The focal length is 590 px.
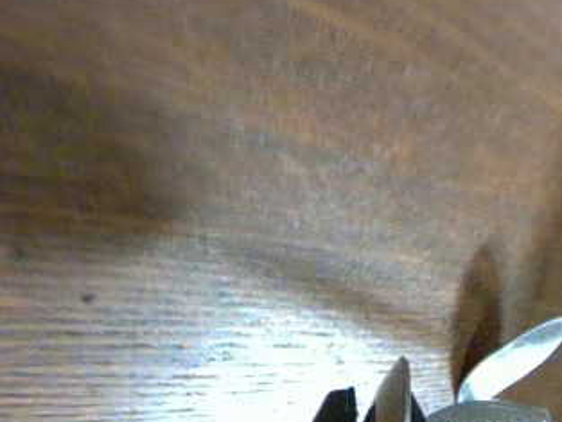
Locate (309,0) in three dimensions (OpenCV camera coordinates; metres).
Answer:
(0.006, -0.039, 0.110)

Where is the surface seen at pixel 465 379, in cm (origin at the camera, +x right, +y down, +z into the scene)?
(5.5, 5.0, 16.7)

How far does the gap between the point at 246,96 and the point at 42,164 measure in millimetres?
36

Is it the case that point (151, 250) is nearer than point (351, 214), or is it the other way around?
point (151, 250)

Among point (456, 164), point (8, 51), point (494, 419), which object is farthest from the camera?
point (494, 419)

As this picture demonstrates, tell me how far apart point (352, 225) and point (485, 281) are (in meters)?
0.057

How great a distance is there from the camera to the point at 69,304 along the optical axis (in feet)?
0.333

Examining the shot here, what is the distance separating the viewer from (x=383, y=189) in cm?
13.2

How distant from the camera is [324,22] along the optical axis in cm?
11.3

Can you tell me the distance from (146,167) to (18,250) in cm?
2.3

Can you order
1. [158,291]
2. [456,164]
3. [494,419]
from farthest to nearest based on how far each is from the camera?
[494,419] > [456,164] > [158,291]

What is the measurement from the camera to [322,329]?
0.133 metres

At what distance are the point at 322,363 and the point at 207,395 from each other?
2.9 centimetres

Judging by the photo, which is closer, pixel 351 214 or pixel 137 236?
pixel 137 236

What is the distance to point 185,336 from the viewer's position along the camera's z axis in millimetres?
115

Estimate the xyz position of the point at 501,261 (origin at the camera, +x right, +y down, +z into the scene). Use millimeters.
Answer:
(65, 15, 165)

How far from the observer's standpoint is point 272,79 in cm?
11.0

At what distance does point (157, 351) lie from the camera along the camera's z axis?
0.112 meters

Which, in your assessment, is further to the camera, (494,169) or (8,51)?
(494,169)

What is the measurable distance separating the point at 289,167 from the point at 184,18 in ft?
0.112

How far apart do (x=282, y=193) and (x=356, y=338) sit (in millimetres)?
44

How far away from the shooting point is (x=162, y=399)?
11.5 centimetres

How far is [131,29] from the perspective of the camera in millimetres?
96
